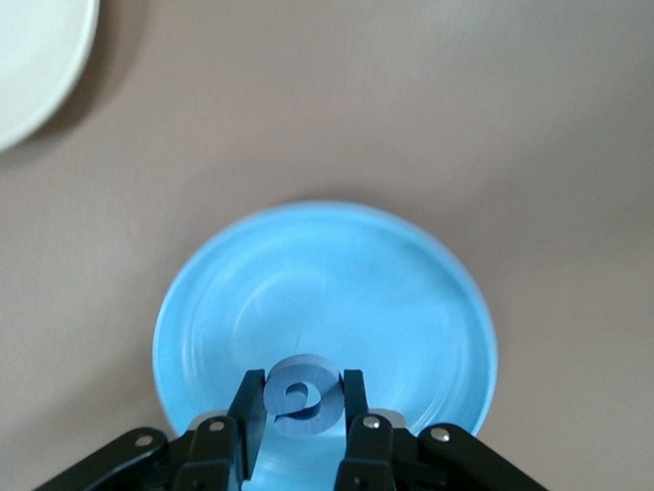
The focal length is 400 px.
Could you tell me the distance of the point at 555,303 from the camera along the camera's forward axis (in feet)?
0.79

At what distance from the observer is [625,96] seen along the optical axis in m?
0.21

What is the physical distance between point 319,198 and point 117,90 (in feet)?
0.42

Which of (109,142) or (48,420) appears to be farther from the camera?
(48,420)

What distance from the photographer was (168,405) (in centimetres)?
23.7

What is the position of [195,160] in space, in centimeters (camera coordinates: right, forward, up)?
(-7.7, 22.8, 5.0)

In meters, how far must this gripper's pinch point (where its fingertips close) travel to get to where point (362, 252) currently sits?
0.09

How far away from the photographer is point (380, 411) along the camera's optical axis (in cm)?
14.5

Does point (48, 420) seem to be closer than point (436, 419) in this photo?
No

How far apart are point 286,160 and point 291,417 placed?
13.8 cm

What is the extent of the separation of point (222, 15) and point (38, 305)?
0.21 m

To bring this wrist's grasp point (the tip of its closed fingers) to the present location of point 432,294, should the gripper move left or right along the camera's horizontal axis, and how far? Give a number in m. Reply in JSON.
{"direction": "right", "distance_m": 0.071}

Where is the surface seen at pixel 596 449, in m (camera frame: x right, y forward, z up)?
(0.180, 0.264, -0.137)

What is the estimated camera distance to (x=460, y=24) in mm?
206

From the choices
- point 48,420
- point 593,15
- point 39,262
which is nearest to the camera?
point 593,15

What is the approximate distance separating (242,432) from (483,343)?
150mm

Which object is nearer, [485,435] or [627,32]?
[627,32]

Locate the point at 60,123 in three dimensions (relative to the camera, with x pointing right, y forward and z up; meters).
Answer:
(-0.155, 0.225, 0.071)

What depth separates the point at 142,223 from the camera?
0.24 m

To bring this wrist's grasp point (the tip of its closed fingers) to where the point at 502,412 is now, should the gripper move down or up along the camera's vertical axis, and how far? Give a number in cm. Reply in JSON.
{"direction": "down", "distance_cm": 5.0}

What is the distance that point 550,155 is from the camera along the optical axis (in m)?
0.22

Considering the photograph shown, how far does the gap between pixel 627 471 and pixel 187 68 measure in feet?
1.25

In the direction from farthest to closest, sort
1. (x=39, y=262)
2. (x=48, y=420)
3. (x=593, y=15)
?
1. (x=48, y=420)
2. (x=39, y=262)
3. (x=593, y=15)

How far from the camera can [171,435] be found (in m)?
0.27

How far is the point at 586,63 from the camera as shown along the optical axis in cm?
20.7

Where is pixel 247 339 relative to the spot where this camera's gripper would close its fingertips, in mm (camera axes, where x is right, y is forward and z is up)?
(-40, 83, 2)

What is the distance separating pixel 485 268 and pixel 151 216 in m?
0.20
